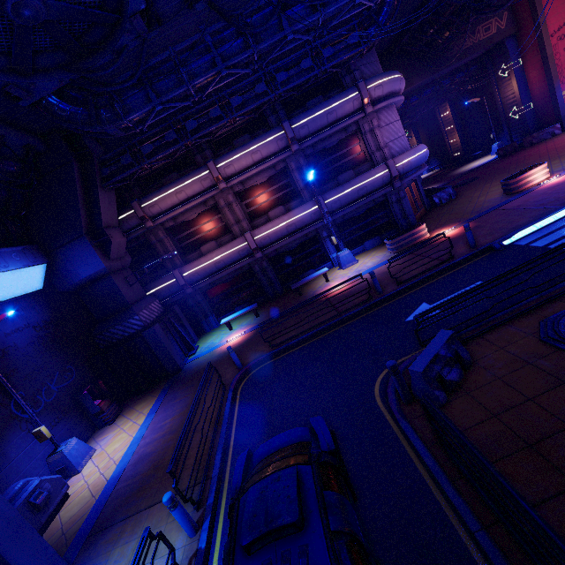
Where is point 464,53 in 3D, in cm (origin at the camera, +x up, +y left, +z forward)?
(1954, -1555, 2409)

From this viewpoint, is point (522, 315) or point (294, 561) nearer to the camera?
point (294, 561)

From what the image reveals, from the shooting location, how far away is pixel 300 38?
10.3 m

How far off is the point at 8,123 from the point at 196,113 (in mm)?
7387

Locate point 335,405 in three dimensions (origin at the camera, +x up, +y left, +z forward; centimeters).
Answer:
(-332, -142, 761)

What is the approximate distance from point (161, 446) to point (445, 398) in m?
8.76

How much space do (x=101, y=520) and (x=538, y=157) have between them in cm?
3083

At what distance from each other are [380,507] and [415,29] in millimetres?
29720

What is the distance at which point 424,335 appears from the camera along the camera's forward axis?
335 inches

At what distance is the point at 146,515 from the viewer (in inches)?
274

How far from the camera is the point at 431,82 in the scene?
27.1 metres

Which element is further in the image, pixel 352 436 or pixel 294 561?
pixel 352 436

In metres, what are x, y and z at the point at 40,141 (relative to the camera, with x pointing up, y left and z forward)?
(6.18, 10.64, 12.41)

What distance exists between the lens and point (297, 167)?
17.7 metres

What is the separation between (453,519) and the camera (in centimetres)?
427

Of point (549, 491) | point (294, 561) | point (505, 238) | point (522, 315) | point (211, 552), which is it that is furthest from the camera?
point (505, 238)

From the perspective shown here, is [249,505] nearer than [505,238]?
Yes

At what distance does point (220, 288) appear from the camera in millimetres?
19484

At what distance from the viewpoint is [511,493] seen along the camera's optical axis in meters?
3.03

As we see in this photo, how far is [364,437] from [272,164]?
15.7 metres

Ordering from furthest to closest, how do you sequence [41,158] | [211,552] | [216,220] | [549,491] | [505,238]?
1. [216,220]
2. [41,158]
3. [505,238]
4. [211,552]
5. [549,491]

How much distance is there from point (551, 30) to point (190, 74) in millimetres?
30793

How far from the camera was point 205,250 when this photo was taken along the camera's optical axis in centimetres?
1848
